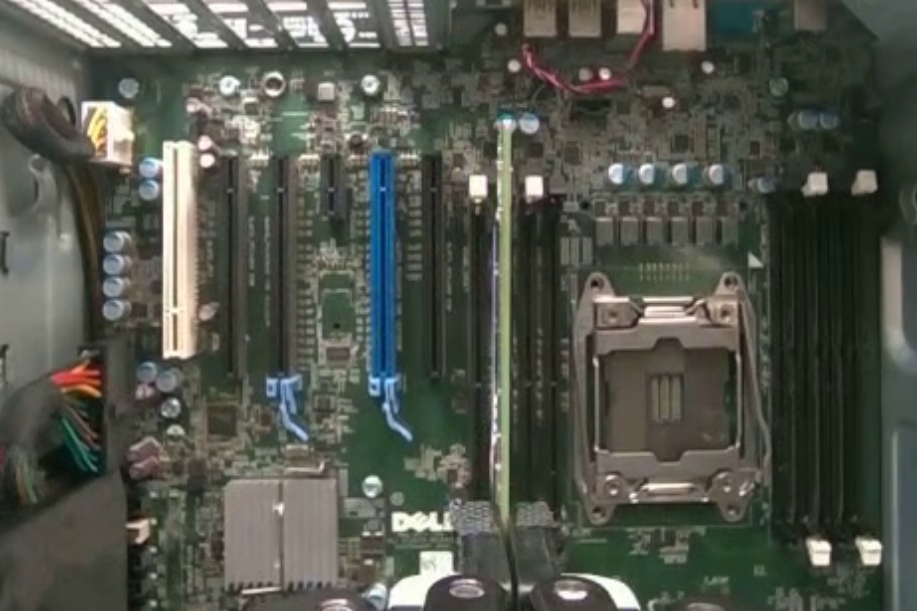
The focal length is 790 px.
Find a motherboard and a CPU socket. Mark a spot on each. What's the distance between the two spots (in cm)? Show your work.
Motherboard: pixel (422, 285), depth ≈ 32.2 cm
CPU socket: pixel (667, 399), depth ≈ 32.1 cm
Difference in the image plane ≈ 11.1 cm
Depth difference = 32.2 - 32.1 = 0.1 cm
Distance = sqrt(difference in the image plane^2 + depth difference^2) = sqrt(11.1^2 + 0.1^2) = 11.1 cm
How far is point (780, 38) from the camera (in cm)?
32.8
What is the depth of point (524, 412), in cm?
32.0
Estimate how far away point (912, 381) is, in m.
0.306
